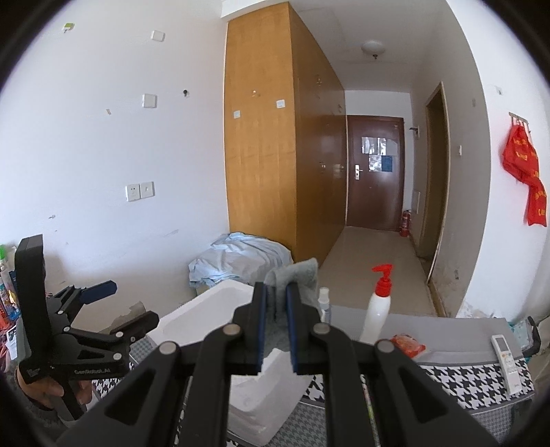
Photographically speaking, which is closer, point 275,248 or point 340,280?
point 275,248

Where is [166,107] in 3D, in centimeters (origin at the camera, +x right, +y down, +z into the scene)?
(-65.9, -76.8, 97.8)

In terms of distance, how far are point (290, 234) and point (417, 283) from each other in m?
1.489

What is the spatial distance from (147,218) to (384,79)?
3566 mm

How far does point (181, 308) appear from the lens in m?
0.268

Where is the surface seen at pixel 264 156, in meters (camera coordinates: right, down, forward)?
(-0.073, -0.542, 1.405)

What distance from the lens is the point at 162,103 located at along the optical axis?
3.103 feet

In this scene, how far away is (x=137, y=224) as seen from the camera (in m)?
0.979

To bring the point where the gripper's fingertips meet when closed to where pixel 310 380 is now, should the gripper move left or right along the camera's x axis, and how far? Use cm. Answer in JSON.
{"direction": "right", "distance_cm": 5.9}

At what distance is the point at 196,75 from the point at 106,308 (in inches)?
62.07

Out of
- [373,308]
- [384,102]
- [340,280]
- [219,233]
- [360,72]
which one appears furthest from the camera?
[384,102]

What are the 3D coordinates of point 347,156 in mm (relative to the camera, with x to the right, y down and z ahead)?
(1265, -1361, 3396)

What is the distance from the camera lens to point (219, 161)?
59.11 inches

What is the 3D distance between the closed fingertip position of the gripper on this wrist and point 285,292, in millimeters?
16

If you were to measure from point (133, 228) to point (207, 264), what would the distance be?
52.8 cm

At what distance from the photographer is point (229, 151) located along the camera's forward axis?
1.515m

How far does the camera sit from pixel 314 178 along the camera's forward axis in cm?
173.2

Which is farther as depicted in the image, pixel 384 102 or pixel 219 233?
pixel 384 102

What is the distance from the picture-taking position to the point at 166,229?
116.8 cm

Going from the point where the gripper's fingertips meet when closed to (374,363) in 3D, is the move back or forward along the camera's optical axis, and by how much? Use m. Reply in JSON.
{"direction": "back", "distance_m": 0.072}

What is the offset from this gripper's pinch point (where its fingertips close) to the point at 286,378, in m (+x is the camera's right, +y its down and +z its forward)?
(0.010, 0.110, 0.050)

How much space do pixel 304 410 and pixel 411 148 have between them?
3854 mm

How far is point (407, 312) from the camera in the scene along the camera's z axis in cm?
140.5

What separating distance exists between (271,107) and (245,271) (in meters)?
1.098

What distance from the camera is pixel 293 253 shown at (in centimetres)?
153.8

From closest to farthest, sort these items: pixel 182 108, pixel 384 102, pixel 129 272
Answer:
pixel 129 272 → pixel 182 108 → pixel 384 102

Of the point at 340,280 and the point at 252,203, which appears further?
the point at 340,280
